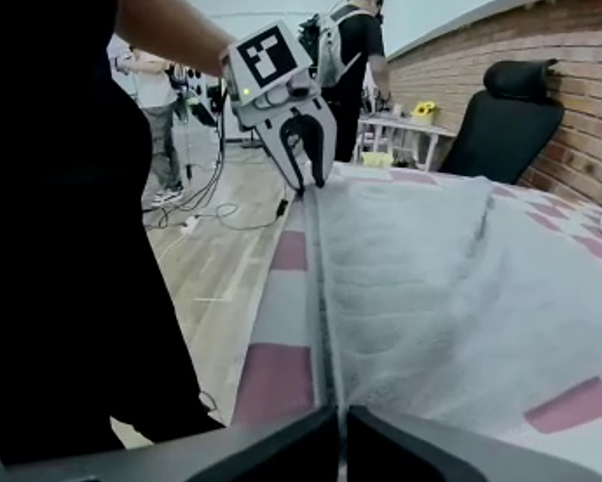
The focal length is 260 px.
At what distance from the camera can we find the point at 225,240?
1.80 meters

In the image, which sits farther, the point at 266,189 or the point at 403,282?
the point at 266,189

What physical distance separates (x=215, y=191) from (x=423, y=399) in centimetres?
268.5

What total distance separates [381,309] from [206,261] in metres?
1.56

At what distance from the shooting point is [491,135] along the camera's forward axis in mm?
832

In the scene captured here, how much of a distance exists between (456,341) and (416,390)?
42mm

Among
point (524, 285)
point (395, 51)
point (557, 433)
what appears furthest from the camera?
point (395, 51)

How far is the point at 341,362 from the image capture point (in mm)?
132

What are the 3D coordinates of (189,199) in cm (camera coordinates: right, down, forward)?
(-101.6, -38.3, 239.3)

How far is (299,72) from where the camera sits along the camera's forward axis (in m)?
0.29

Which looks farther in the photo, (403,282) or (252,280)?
(252,280)

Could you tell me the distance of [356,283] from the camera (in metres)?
0.18

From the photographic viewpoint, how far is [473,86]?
3.972ft

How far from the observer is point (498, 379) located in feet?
0.36

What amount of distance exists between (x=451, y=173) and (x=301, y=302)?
113.5 centimetres

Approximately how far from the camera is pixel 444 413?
0.338 feet

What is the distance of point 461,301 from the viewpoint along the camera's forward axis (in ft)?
0.52

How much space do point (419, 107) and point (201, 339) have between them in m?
2.01

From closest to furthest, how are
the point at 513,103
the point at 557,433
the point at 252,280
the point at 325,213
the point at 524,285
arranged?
1. the point at 557,433
2. the point at 524,285
3. the point at 325,213
4. the point at 513,103
5. the point at 252,280

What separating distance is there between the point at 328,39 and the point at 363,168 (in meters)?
1.05

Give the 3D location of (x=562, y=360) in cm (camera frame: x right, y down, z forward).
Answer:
(16.8, 7.3, 10.8)

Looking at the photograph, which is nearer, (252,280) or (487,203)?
(487,203)

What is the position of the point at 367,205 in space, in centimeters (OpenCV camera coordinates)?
(7.7, -4.4, 30.6)
